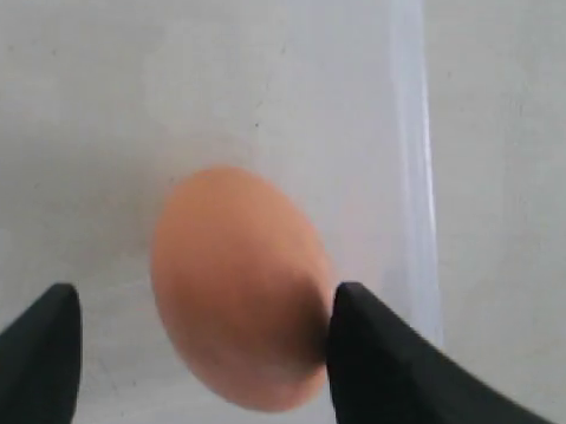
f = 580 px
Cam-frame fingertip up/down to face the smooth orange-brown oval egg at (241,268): Up
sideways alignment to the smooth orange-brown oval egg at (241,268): Right 0.007m
